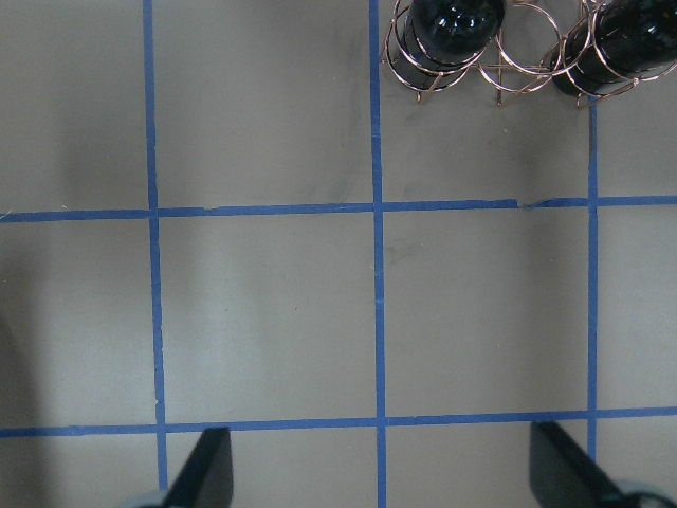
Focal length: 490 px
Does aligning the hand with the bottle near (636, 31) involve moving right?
Yep
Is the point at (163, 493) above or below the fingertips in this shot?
In the shot, the point at (163, 493) is below the fingertips.
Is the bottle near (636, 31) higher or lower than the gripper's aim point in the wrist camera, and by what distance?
I'd say 211 millimeters up.
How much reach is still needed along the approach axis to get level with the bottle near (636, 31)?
About 236 millimeters, forward only.
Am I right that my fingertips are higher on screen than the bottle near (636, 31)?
Nope.
